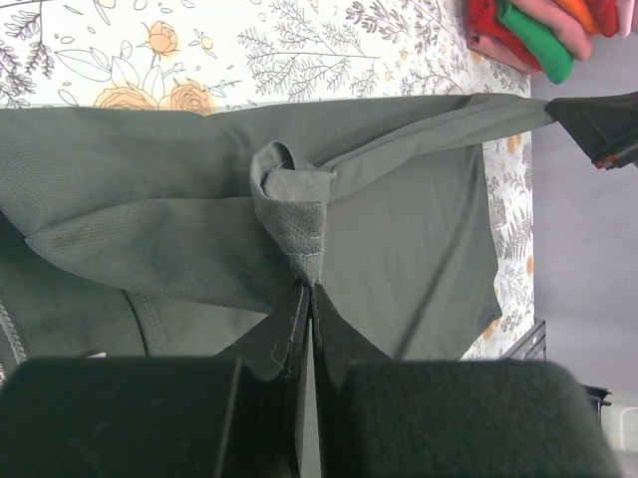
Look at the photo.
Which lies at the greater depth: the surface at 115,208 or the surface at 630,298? the surface at 630,298
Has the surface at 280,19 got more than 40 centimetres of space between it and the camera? no
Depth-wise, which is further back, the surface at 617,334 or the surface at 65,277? the surface at 617,334
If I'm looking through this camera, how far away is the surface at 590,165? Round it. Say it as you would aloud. sixty-eight centimetres
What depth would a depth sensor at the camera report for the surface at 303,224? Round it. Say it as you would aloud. fourteen centimetres
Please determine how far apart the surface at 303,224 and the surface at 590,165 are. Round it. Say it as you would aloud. seventy-five centimetres
